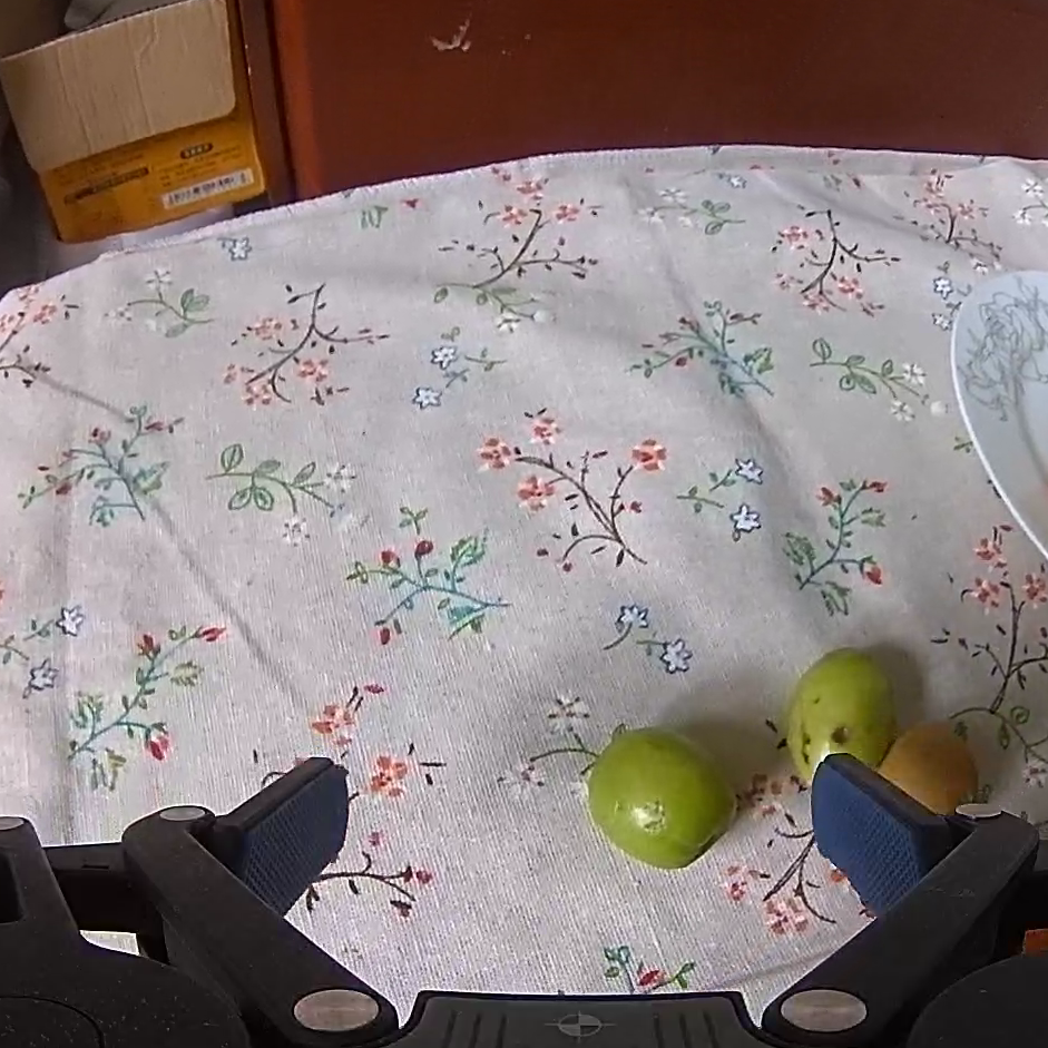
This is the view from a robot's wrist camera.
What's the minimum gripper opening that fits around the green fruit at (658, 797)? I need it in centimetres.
roughly 3.2 centimetres
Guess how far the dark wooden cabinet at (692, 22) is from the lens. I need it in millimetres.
roughly 271 millimetres
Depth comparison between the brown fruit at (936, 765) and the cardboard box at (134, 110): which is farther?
the cardboard box
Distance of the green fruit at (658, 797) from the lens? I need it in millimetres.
roughly 172 millimetres
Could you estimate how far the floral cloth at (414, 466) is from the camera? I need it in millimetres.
roughly 243 millimetres
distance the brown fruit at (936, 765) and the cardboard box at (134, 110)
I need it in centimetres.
roughly 44.9 centimetres
